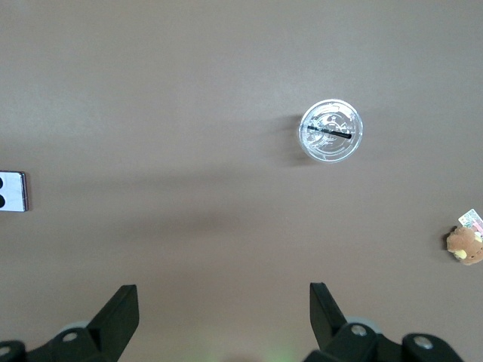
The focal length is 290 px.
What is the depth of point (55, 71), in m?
0.58
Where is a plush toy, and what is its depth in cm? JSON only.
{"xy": [466, 243], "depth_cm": 58.6}
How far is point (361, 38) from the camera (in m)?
0.55
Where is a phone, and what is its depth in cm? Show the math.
Position in the image: (13, 191)
Edges: (14, 171), (14, 211)
Size in pixels = 211 - 171 = 40 px
Actual size ~ 8.8 cm
Depth = focal length * actual size / size in pixels = 290 * 8.8 / 40 = 63.8 cm
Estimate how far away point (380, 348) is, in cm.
9.9
